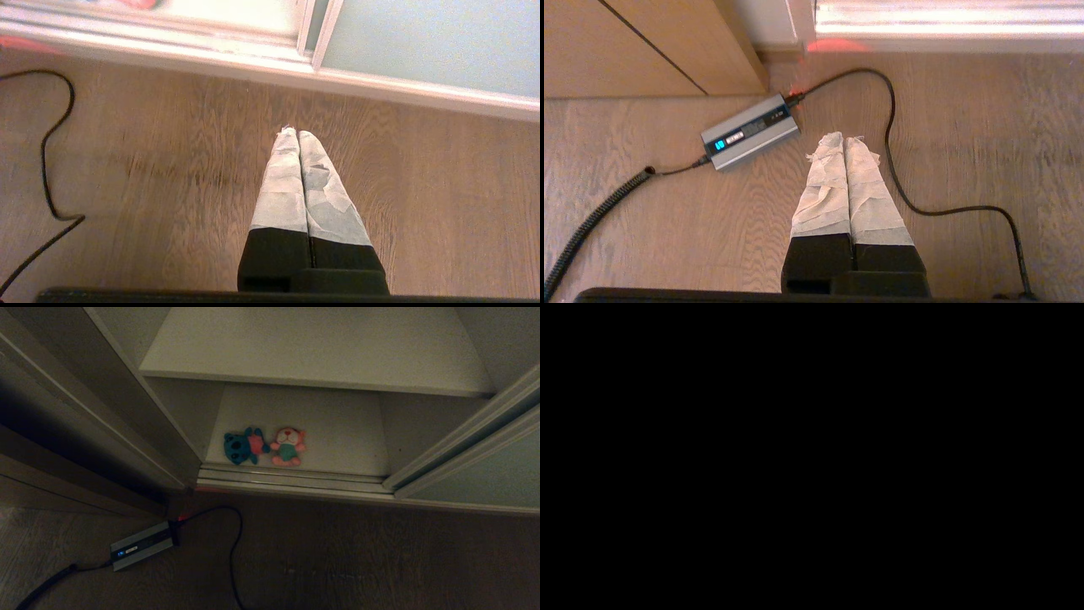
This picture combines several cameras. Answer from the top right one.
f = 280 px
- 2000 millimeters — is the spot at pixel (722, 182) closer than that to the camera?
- Yep.
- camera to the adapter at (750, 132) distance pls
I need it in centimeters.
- Looks like 67.8 centimeters.
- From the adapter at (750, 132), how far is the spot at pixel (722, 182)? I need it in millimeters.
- About 155 millimeters apart.
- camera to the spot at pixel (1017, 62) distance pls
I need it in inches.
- Its depth is about 28.4 inches.
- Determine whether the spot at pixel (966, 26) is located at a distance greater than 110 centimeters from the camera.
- Nope.
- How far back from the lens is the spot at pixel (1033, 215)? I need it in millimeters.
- The spot at pixel (1033, 215) sits about 646 millimeters away.
